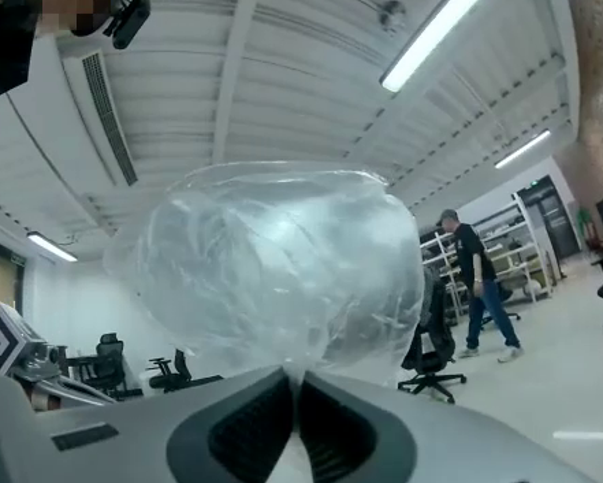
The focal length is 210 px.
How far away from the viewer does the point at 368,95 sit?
1834mm

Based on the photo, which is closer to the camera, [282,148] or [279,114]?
[279,114]

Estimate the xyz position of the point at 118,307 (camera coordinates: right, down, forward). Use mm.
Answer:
(-3481, 1153, 2984)

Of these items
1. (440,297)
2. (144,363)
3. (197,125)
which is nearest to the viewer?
(440,297)

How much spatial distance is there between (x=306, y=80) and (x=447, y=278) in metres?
4.574

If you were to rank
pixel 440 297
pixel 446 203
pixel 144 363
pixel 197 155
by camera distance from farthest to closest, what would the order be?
pixel 446 203
pixel 144 363
pixel 197 155
pixel 440 297

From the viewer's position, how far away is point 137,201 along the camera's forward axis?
7.911ft

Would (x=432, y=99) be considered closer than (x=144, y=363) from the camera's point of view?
Yes

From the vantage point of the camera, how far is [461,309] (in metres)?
3.643

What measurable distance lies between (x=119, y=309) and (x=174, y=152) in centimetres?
320.6

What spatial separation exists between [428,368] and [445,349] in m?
0.189

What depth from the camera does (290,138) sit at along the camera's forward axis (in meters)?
2.227

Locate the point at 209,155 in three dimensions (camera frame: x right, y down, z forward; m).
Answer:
(-1.008, -0.978, 2.129)

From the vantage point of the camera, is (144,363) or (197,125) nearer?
(197,125)

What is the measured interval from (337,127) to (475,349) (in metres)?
3.010

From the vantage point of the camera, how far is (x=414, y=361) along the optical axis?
1.268 meters

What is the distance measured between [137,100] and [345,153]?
234.9cm

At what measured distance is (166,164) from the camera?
2042 mm

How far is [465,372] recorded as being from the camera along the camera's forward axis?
143.3cm

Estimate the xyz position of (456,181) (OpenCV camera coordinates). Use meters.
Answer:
(3.184, -1.316, 3.687)

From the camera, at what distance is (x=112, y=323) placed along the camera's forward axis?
2.814 meters

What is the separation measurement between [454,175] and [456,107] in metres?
1.921

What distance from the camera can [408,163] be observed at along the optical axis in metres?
3.054
